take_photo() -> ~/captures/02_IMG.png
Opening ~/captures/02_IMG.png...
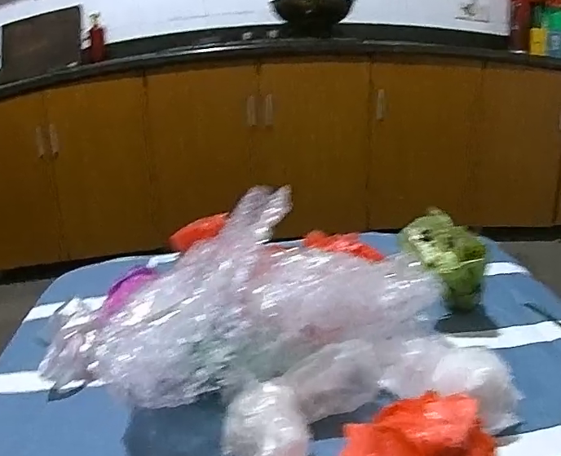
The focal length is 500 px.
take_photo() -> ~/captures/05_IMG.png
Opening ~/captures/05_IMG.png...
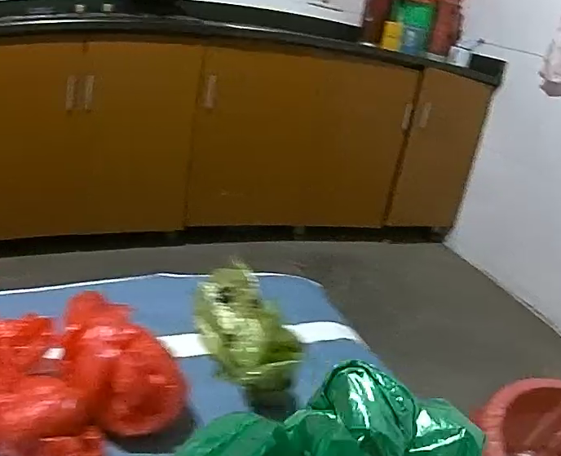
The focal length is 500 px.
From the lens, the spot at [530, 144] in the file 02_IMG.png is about 176.0 centimetres away.
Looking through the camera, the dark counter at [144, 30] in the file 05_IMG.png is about 142.4 centimetres away.
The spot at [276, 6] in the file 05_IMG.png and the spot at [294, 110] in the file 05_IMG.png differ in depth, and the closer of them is the spot at [294, 110] in the file 05_IMG.png.
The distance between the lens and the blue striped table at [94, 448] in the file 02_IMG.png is 29.7 centimetres.
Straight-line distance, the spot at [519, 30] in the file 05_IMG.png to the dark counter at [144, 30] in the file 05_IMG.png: 141.2 centimetres.
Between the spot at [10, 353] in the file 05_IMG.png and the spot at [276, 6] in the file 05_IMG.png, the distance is 206.0 centimetres.
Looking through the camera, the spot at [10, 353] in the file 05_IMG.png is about 29.1 centimetres away.
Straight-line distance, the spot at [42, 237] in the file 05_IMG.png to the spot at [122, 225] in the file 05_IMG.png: 31.1 centimetres.
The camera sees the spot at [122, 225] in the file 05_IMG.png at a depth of 166.0 centimetres.
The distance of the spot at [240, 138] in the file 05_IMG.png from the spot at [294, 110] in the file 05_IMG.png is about 21.0 centimetres.
